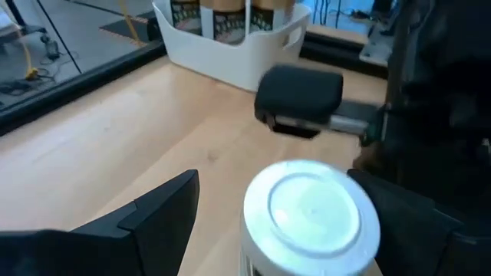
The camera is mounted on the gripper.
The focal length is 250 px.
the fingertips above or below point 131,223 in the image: above
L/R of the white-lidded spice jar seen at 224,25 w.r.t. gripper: left
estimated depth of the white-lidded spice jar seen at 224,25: 30.7 cm
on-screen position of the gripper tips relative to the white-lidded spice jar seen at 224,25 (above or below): below
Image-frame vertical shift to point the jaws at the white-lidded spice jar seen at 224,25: up
